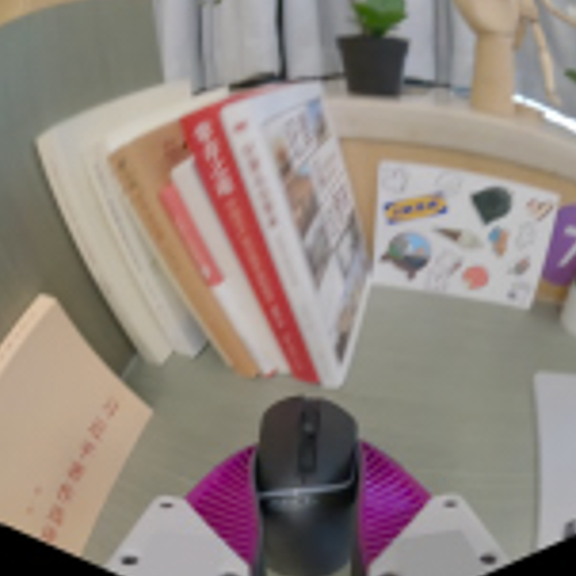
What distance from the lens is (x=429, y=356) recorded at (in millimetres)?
301

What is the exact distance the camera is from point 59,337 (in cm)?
20.9

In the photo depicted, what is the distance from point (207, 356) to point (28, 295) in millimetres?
192

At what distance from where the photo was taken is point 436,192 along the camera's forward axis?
12.28 inches

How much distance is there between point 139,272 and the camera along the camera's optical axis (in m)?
0.270

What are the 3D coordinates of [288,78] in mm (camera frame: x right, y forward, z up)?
(-4, 528, 390)

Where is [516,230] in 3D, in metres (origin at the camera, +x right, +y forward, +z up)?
(0.246, 0.296, 0.069)

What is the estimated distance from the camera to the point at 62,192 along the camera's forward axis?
0.209m

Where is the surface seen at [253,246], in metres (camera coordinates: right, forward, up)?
(-0.022, 0.213, 0.027)

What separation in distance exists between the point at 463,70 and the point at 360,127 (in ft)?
1.180

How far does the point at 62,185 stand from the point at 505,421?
0.417 m

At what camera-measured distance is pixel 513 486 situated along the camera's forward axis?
0.185 m

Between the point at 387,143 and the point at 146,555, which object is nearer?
the point at 146,555

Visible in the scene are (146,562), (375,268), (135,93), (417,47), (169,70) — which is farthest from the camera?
(169,70)

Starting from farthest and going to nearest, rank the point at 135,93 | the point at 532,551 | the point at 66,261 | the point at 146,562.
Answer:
1. the point at 135,93
2. the point at 66,261
3. the point at 532,551
4. the point at 146,562

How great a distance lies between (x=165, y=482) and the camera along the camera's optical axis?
232mm

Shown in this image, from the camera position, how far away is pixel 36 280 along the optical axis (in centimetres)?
21.0

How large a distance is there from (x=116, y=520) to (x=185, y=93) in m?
0.417

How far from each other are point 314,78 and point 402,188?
361 mm

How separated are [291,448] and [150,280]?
206 millimetres

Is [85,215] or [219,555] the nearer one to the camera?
[219,555]

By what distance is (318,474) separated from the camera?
108 mm

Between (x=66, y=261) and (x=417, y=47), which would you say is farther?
(x=417, y=47)
